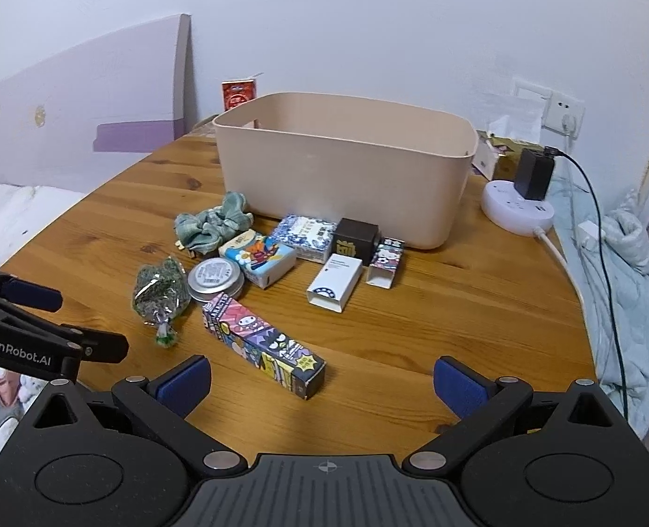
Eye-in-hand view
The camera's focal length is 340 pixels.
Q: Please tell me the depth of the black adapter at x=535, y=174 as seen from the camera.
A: 40.3 cm
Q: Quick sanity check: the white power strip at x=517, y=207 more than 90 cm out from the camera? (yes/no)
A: no
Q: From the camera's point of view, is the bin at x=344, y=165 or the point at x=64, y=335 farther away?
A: the bin at x=344, y=165
